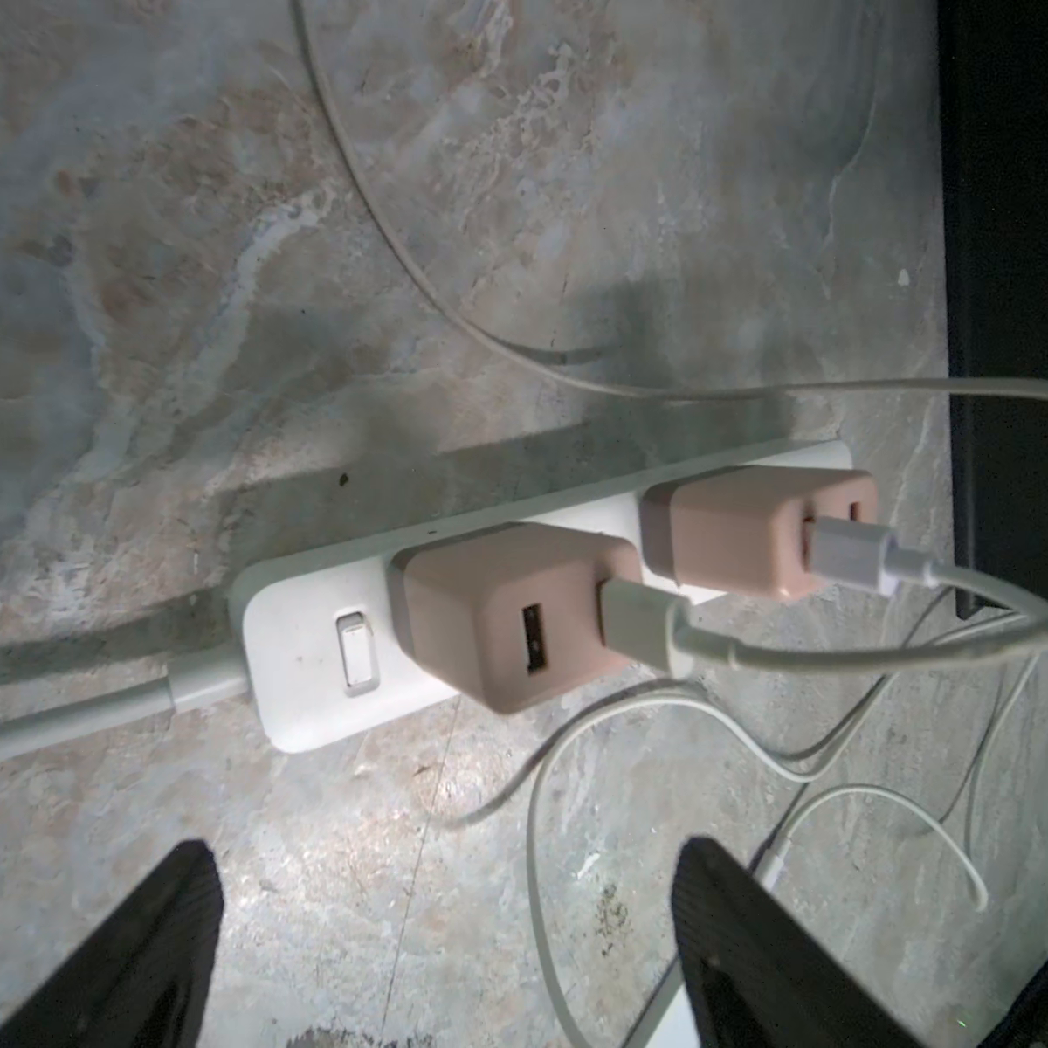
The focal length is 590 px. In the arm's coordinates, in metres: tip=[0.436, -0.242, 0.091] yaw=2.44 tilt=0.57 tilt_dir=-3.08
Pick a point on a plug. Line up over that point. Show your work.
Plug: pixel (492, 595)
Spot straight below the gripper: (353, 739)
Offset right in the picture ~ 0.015 m
Offset up in the picture ~ 0.039 m
Picture right, in the arm's axes = (cos(yaw), sin(yaw)) = (cos(2.44), sin(2.44)) = (-0.764, 0.645)
Picture up, in the arm's axes = (-sin(yaw), cos(yaw)) = (-0.645, -0.764)
Move = offset right * picture right + offset up * picture up = 0.015 * (-0.764, 0.645) + 0.039 * (-0.645, -0.764) = (-0.037, -0.020) m
Goal = tip + move = (0.436, -0.242) + (-0.037, -0.020) = (0.399, -0.262) m
Length of the move = sqrt((-0.037)**2 + (-0.020)**2) = 0.042 m
Already lined up (within 0.02 m)? 0.042 >= 0.02, so no
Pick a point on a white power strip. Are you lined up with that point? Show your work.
White power strip: pixel (334, 679)
Spot straight below the gripper: (353, 739)
Offset right in the picture ~ -0.004 m
Offset up in the picture ~ 0.015 m
Picture right, in the arm's axes = (cos(yaw), sin(yaw)) = (cos(2.44), sin(2.44)) = (-0.764, 0.645)
Picture up, in the arm's axes = (-sin(yaw), cos(yaw)) = (-0.645, -0.764)
Move = offset right * picture right + offset up * picture up = -0.004 * (-0.764, 0.645) + 0.015 * (-0.645, -0.764) = (-0.007, -0.014) m
Goal = tip + move = (0.436, -0.242) + (-0.007, -0.014) = (0.429, -0.256) m
Length of the move = sqrt((-0.007)**2 + (-0.014)**2) = 0.016 m
Lined up (within 0.02 m)? 0.016 < 0.02, so yes
